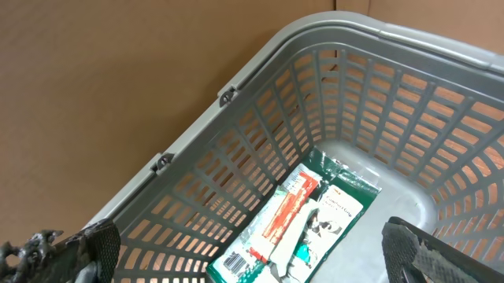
Is the red-and-white pack at pixel 287,211 sitting left or right of the fingertips? Answer in a sentence. Horizontally, the red-and-white pack at pixel 287,211 is offset from the gripper to the right.
How far to the left or right of where the gripper is pointing is the green packet at pixel 331,206? Answer in a sentence. The lateral offset of the green packet at pixel 331,206 from the gripper fingertips is 13.0 centimetres right.
How far past the fingertips, in the pointing direction, is the green packet at pixel 331,206? Answer in a sentence. Counting only the direction the gripper points, the green packet at pixel 331,206 is ahead of the jaw tips by 26.4 centimetres.
